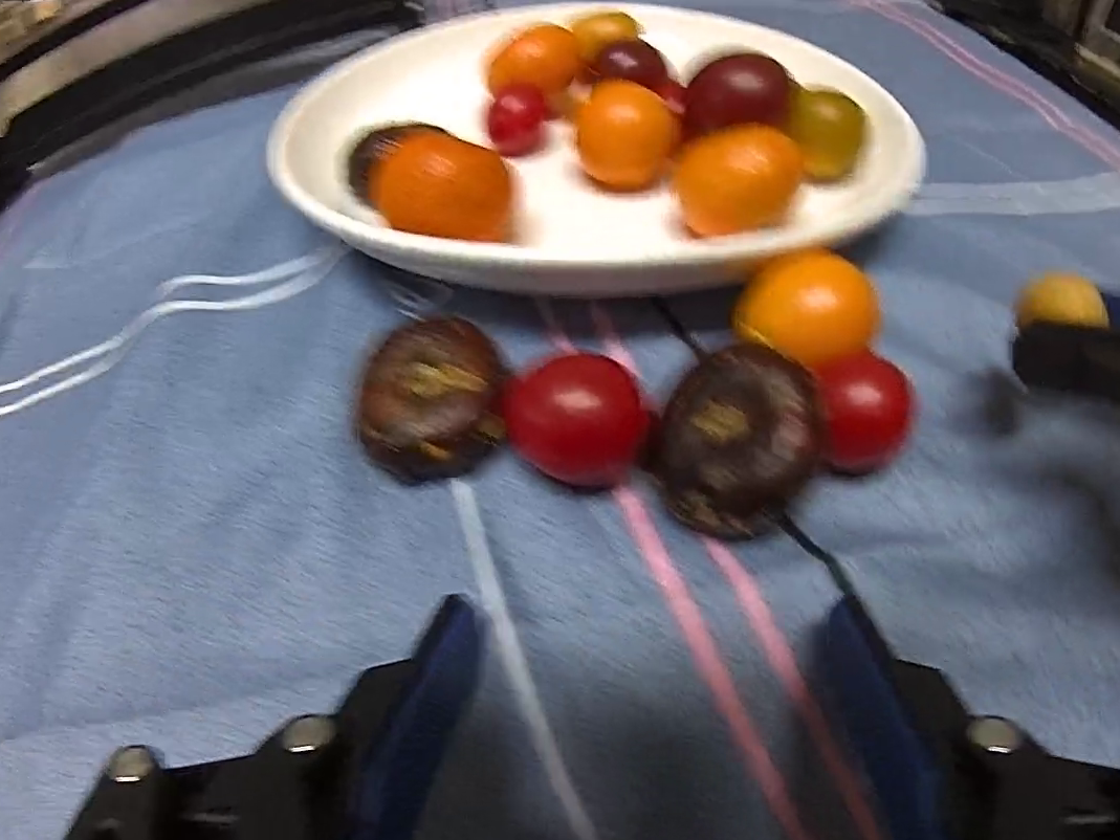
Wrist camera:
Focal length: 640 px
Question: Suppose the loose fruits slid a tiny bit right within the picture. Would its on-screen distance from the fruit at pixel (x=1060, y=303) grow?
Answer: No

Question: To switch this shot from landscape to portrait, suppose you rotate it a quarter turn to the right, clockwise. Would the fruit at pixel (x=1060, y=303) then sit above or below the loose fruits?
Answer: Below

